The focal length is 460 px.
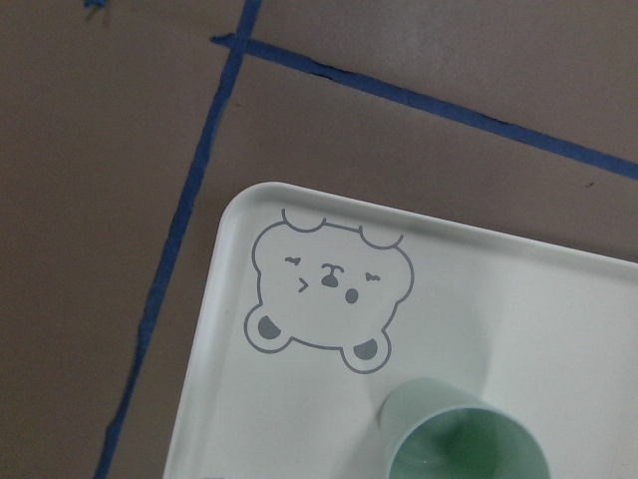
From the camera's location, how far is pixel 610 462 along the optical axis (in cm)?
29.2

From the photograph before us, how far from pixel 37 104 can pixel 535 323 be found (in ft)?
1.126

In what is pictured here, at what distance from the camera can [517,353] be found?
0.292m

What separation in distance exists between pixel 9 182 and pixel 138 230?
0.085 metres

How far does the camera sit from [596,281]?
11.55 inches

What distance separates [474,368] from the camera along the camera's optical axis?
0.954ft

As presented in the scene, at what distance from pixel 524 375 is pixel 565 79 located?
192 mm

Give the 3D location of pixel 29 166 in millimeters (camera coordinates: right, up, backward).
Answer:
(-182, 45, -287)

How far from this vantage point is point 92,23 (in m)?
0.290

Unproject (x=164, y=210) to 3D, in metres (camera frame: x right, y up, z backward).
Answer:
(-0.097, 0.018, -0.289)

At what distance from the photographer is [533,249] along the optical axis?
0.291 meters

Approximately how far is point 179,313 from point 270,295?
0.190ft

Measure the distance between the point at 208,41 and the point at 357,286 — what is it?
7.14 inches

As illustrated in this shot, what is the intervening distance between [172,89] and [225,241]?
103mm

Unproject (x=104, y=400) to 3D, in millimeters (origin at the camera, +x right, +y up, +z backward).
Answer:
(-134, -101, -286)

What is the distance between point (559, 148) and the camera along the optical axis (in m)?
0.297

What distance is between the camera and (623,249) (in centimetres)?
29.6

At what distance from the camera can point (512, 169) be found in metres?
0.295
